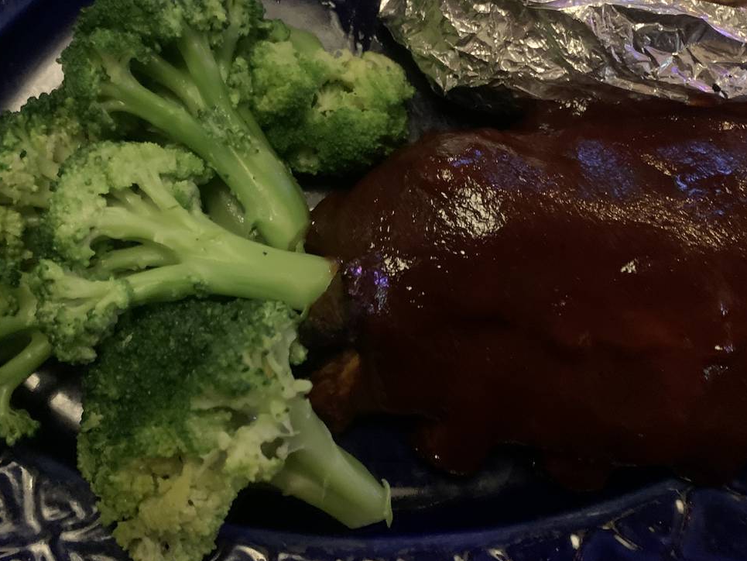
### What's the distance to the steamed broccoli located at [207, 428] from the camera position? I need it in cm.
24 cm

